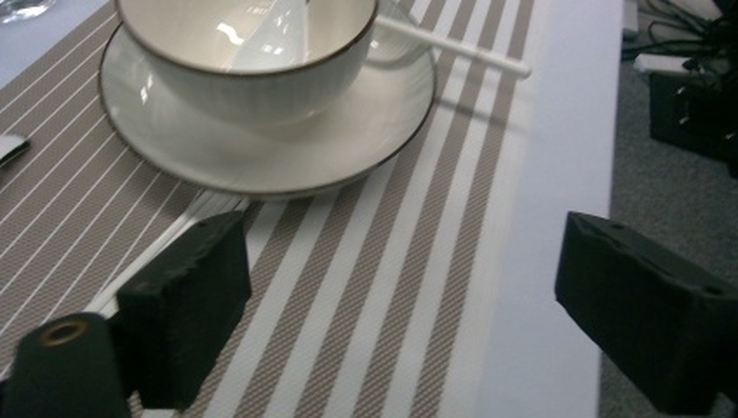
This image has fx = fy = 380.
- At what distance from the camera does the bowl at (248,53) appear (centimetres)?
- The depth is 20.5 centimetres.
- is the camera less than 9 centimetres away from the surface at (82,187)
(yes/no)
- no
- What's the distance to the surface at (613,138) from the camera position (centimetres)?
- About 24.8 centimetres from the camera.
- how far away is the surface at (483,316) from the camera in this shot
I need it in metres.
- Approximately 0.183 metres.
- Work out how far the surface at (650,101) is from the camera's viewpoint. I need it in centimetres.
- Somewhere near 119.7 centimetres.
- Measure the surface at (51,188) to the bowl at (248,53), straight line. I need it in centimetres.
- That's roughly 12.4 centimetres.
